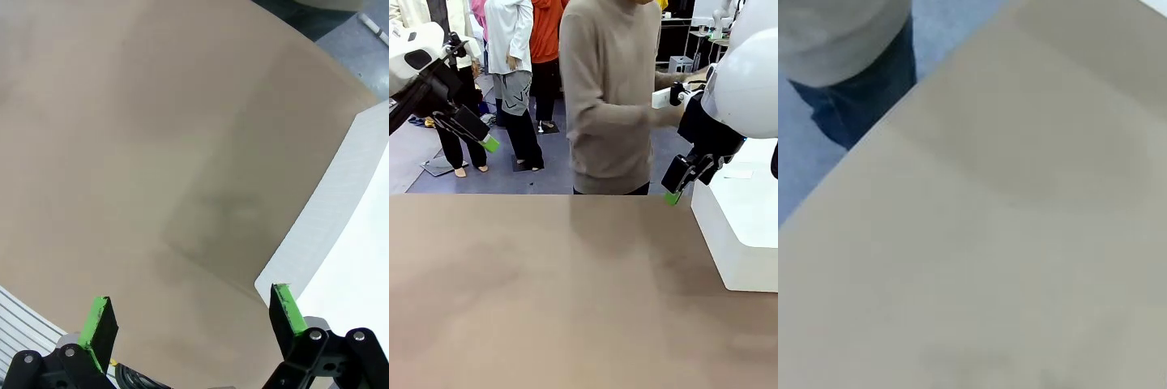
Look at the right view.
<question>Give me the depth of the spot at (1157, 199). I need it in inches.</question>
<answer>Depth: 19.9 inches.</answer>
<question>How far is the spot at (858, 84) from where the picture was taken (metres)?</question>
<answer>Roughly 0.700 metres from the viewpoint.</answer>
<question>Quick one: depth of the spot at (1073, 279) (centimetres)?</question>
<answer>47.0 centimetres, roughly.</answer>
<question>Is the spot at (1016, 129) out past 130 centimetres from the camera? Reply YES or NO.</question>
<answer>NO</answer>
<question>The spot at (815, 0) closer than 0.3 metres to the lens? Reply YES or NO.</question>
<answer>NO</answer>
